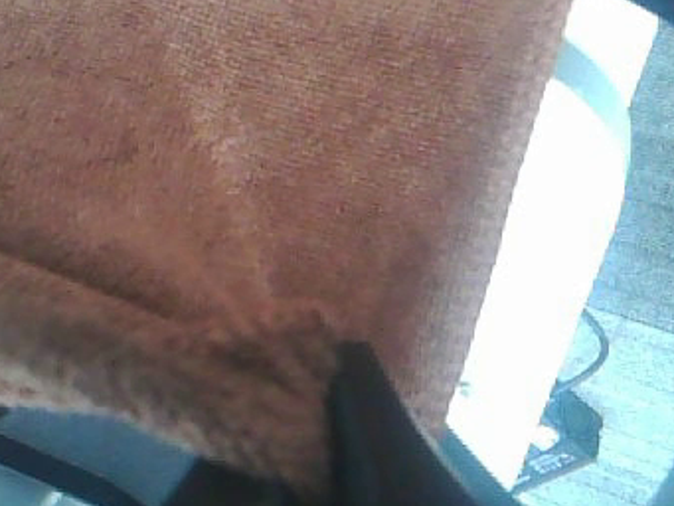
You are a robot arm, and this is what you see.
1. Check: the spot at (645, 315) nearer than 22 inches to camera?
No.
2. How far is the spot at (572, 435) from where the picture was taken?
About 47.8 inches.
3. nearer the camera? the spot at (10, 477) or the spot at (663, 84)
The spot at (10, 477).
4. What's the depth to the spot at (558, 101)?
About 15.3 inches.
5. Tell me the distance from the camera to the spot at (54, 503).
About 15.2 inches.
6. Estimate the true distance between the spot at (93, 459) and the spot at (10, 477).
About 1.3 inches.
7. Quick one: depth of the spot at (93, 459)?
About 14.4 inches.
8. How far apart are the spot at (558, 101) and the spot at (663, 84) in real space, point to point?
About 25.5 inches.
